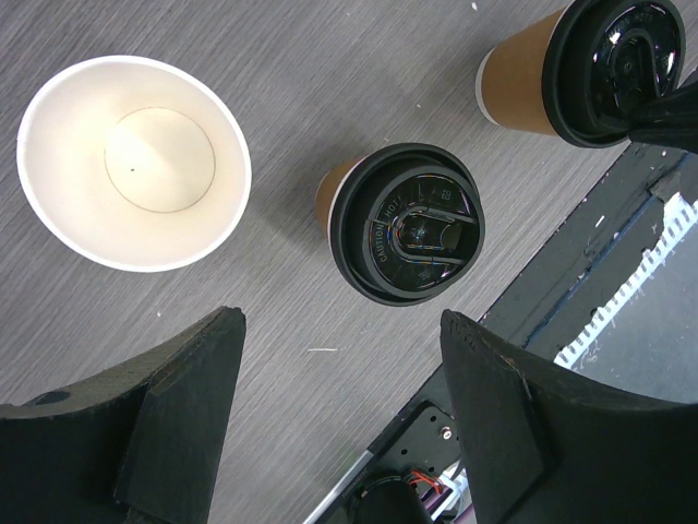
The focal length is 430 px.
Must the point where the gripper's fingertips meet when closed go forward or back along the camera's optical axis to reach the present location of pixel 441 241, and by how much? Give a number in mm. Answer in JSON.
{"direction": "forward", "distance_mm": 79}

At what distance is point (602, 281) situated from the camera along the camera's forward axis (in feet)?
1.356

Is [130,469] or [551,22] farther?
[551,22]

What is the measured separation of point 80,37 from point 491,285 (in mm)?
344

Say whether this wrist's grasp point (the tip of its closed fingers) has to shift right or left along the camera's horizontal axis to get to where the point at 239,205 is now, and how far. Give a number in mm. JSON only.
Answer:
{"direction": "left", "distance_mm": 46}

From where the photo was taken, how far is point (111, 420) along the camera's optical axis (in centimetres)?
6.6

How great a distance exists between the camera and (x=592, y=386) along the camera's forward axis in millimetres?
80

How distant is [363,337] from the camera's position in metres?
0.353

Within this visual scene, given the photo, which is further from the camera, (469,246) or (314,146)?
(314,146)

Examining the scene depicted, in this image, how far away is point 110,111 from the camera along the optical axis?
220 millimetres

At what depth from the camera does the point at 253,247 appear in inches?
12.02

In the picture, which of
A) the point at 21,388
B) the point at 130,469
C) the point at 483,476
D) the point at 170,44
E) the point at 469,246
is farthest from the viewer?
the point at 21,388

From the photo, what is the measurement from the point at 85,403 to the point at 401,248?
0.169m

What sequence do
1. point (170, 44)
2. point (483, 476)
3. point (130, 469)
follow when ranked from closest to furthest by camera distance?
point (130, 469) → point (483, 476) → point (170, 44)

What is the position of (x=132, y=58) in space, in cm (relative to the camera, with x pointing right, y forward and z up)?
(-8.5, 16.5, 8.0)

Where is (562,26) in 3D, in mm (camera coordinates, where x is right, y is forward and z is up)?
(114, 228, 128)

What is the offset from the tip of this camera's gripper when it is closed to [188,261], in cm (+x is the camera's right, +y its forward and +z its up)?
(-6.8, 4.0, 1.9)

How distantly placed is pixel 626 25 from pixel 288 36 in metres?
0.194

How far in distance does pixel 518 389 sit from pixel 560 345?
38.3cm

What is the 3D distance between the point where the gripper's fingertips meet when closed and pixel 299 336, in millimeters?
193

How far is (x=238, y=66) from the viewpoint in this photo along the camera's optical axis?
0.271 metres

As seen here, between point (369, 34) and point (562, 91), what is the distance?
0.132 meters

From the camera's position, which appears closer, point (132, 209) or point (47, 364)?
point (132, 209)

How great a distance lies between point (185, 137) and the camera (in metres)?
0.255

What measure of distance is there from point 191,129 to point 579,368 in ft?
1.382

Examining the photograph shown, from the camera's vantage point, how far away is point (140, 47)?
0.253 metres

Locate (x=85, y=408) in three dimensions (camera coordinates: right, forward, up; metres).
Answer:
(-0.039, 0.062, -0.021)
